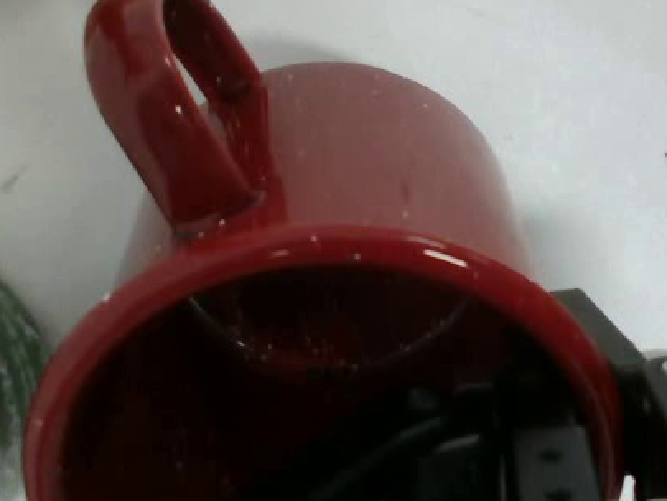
> What's the camera depth reading for point (549, 30)? (Unit: metres)
0.256
> How far does the red mug at (340, 216) lie from the point of view of this shot? (Unit: metres)
0.135
> So how far is point (134, 409) from the red mug at (340, 216)? (Unit: metres)
0.079
> Say how much deeper point (134, 409) sits than point (575, 486). (Unit: metres)
0.079
> Distance, point (575, 486) to point (107, 427)? (Unit: metres)
0.096
> For point (55, 116) and point (534, 458), which is farther from the camera?
point (55, 116)
